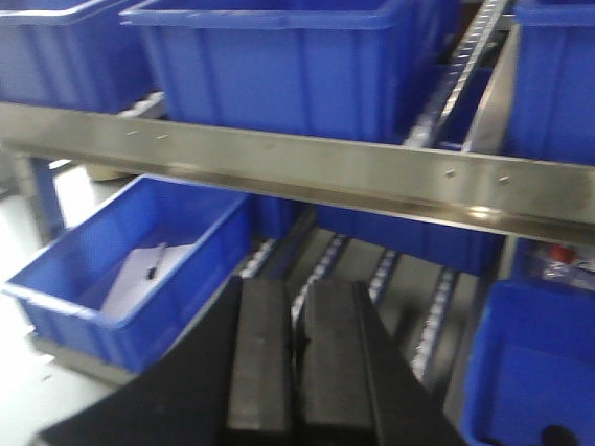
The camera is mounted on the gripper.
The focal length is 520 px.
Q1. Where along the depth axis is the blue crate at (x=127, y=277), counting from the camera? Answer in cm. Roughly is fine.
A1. 131cm

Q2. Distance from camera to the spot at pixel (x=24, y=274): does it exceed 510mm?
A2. yep

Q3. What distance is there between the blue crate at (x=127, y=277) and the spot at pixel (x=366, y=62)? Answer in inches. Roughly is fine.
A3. 38in

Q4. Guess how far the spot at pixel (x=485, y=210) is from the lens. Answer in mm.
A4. 598mm

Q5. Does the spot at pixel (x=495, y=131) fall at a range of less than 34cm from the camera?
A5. nope

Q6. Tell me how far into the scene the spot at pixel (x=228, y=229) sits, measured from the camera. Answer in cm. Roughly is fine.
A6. 123cm

